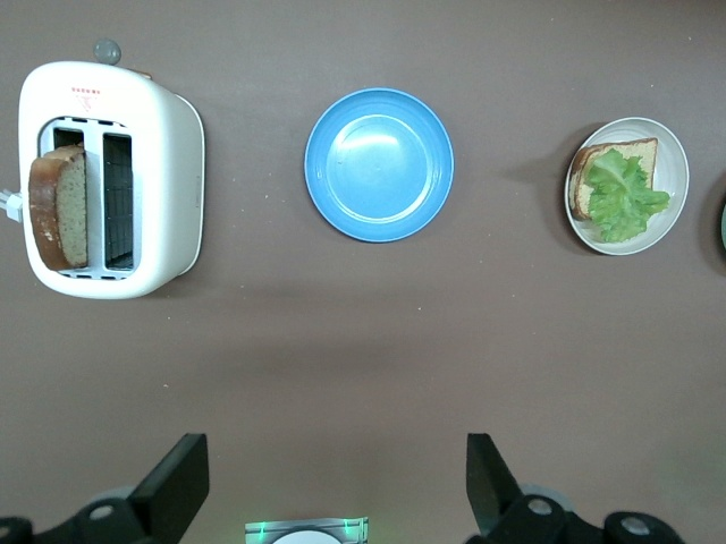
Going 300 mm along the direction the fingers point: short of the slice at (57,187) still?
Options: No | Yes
No
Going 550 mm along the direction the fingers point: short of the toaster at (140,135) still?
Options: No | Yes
No
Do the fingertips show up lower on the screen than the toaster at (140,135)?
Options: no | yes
yes
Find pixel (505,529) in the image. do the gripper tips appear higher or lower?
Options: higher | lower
higher
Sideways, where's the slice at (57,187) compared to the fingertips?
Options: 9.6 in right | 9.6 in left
9.6 in left
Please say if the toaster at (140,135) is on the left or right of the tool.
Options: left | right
left
